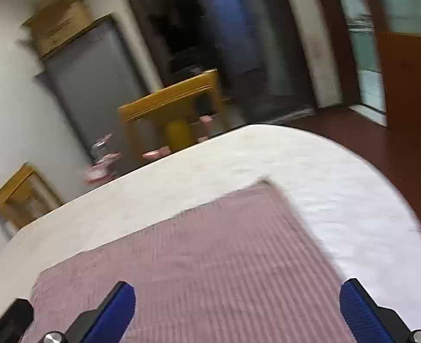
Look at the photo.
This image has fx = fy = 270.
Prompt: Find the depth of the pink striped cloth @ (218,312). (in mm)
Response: 294

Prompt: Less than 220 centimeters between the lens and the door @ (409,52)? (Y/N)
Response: Y

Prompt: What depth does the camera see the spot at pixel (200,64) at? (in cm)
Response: 262.3

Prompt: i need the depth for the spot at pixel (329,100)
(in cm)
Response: 270.3

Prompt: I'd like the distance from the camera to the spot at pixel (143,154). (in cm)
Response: 106.6

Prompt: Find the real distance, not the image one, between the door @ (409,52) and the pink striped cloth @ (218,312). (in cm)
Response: 197.0

